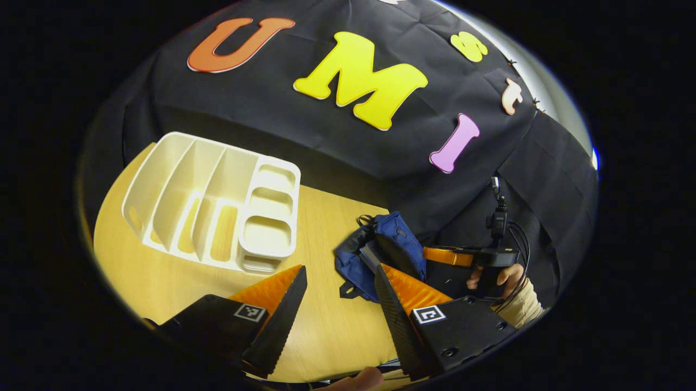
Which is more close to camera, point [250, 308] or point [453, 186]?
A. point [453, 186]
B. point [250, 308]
B
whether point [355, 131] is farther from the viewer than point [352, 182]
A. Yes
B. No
B
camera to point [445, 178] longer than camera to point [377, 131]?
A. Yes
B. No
A
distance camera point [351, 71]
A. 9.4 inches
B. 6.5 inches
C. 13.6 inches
C
